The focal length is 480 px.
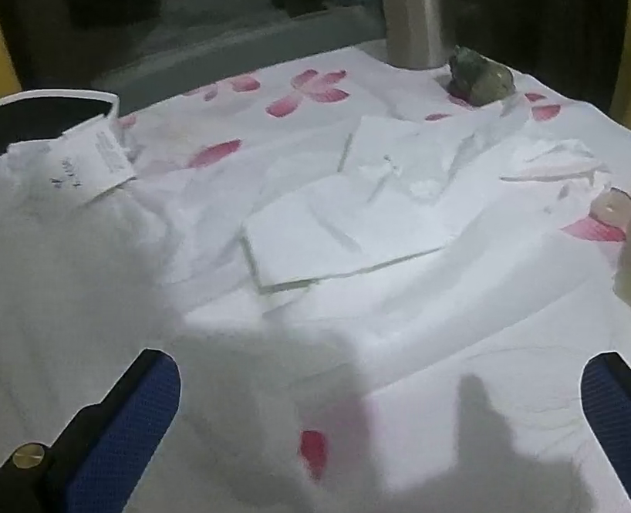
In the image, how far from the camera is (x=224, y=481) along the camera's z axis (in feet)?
0.537

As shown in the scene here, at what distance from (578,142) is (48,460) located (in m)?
0.308

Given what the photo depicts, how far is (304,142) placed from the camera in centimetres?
35.8

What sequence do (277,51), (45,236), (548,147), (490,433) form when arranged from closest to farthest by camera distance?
(490,433), (548,147), (45,236), (277,51)

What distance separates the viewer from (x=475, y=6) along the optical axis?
878 millimetres

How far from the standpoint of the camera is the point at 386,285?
0.221 meters

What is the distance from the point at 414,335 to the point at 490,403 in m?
0.045

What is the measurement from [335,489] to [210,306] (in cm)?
11.3

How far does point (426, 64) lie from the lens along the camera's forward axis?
1.419ft

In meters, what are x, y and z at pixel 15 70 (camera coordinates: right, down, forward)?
(-0.385, -0.218, 0.474)

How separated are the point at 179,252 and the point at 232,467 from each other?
142 mm

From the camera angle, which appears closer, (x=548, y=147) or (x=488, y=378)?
(x=488, y=378)

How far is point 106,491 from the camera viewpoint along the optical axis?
7.4 centimetres

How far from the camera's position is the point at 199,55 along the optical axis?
0.662m

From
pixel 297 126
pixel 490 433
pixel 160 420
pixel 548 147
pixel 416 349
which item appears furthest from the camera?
pixel 297 126

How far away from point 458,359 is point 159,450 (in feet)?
0.426

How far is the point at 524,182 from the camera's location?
25.2cm

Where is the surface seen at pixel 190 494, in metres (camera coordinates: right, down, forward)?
(-0.050, 0.091, 0.162)

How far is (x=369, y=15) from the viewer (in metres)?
0.783

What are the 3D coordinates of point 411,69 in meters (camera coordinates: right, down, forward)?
(0.092, -0.183, 0.434)

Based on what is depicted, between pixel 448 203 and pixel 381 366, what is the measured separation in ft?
0.300

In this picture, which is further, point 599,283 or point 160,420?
point 599,283

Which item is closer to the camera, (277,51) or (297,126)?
(297,126)
